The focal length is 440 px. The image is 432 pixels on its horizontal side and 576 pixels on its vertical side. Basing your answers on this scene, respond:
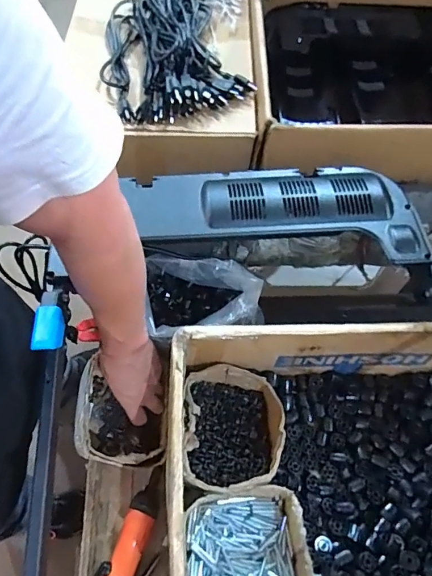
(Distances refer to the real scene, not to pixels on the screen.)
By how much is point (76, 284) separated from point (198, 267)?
24.1 cm

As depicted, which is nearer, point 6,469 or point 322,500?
point 322,500

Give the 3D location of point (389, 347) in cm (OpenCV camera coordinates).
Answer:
(23.4, 8.0, 63.5)

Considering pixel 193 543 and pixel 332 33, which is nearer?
pixel 193 543

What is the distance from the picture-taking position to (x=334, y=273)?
1.040m

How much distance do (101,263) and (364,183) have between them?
0.398 m

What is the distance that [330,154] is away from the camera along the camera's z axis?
682 millimetres

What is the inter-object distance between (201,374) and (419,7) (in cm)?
92.3

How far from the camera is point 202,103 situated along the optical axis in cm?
69.1

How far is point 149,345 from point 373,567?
39.4 cm

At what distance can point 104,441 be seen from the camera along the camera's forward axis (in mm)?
674

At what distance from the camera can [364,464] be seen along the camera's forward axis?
0.653 m

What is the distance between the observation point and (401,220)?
0.615 metres

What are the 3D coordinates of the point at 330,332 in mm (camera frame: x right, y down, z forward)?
(142, 55, 583)

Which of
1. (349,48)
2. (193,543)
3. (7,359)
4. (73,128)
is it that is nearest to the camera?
(73,128)

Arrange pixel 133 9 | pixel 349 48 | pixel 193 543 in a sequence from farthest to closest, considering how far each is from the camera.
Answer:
pixel 349 48 > pixel 133 9 > pixel 193 543

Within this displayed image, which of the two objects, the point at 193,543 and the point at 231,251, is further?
the point at 231,251

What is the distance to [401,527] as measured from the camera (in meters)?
0.605

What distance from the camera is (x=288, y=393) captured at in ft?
2.278

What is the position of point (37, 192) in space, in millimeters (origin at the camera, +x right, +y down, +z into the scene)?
(-123, -66, 289)

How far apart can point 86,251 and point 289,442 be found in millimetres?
442

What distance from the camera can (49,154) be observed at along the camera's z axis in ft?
0.878

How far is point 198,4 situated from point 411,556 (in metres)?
0.938
